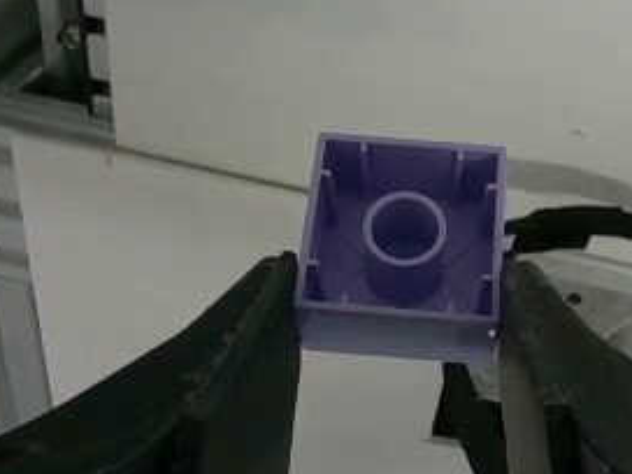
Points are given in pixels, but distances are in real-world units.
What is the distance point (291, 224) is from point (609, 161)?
0.130 meters

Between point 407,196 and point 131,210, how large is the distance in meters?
0.264

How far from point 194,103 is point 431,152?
0.224m

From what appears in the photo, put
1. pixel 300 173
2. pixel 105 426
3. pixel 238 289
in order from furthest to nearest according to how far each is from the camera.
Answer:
pixel 300 173, pixel 238 289, pixel 105 426

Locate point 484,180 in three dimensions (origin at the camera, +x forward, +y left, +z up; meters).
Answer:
(0.148, -0.028, 0.009)

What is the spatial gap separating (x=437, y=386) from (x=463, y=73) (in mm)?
159

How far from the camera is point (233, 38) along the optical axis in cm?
33.4

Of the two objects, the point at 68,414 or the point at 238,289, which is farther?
the point at 238,289

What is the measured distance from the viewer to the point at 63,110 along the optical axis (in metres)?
0.399

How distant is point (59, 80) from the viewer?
1.386 feet

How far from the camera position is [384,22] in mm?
312

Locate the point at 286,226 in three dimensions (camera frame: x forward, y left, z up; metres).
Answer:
(0.375, 0.011, 0.005)

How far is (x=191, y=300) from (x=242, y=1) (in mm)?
148

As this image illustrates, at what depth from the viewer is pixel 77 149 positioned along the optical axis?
0.379 metres

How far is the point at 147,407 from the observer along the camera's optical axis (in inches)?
3.49

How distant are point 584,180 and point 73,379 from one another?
0.277 metres

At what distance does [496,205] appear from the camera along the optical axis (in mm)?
142

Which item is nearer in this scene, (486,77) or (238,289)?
(238,289)

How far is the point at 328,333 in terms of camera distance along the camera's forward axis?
0.144m

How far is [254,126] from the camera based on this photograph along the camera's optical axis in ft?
1.172

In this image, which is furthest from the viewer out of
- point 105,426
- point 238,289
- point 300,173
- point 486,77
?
point 300,173

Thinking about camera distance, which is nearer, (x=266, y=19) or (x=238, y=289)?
(x=238, y=289)

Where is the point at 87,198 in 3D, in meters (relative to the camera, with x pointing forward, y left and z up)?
(0.394, 0.094, 0.017)
